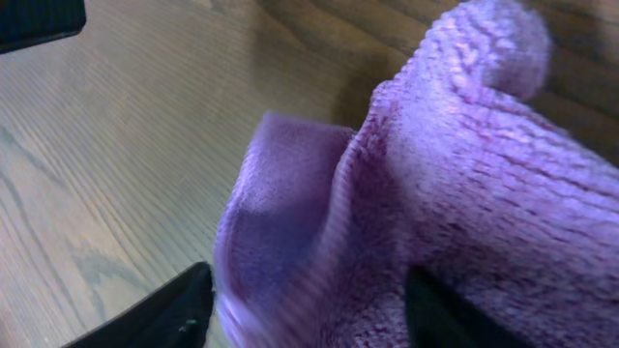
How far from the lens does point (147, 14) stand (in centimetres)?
22.5

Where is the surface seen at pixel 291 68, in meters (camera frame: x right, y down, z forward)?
(-0.008, -0.056, 0.167)

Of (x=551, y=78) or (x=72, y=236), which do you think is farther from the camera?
(x=72, y=236)

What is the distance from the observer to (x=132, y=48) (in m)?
0.231

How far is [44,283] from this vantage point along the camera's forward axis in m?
0.276

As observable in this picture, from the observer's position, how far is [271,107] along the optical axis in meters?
0.172

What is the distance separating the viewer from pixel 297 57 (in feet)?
0.545

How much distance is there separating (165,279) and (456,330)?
0.630 ft

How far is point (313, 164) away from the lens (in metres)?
0.109

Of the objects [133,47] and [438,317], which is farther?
[133,47]

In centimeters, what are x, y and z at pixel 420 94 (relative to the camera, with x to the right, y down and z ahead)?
(3.0, -2.1, 8.4)

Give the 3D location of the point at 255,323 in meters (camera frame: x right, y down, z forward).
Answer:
(-0.015, 0.044, 0.092)

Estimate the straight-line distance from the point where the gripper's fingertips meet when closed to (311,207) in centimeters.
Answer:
2.5

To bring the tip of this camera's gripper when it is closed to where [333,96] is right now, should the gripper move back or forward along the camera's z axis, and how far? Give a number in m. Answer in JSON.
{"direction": "forward", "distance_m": 0.061}

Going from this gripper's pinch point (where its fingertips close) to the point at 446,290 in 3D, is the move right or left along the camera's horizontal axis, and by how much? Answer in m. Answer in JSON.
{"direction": "right", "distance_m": 0.034}

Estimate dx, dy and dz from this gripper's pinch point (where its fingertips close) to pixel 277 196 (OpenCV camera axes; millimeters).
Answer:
(-10, -27, 13)

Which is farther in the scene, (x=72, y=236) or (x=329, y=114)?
(x=72, y=236)

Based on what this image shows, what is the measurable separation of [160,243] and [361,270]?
16.3cm

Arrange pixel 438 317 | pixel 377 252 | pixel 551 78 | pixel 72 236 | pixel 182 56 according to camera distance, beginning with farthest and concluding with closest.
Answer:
pixel 72 236 → pixel 182 56 → pixel 551 78 → pixel 377 252 → pixel 438 317

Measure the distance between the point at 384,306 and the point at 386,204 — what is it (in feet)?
0.099

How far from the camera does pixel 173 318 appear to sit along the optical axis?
0.069 meters

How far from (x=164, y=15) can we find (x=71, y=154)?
146mm

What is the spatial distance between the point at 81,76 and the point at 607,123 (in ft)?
1.108

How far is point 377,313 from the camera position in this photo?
9.2 centimetres

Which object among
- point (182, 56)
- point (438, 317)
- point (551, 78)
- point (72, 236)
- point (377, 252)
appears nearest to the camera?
point (438, 317)

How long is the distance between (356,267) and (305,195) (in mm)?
28

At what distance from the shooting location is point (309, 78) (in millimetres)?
162
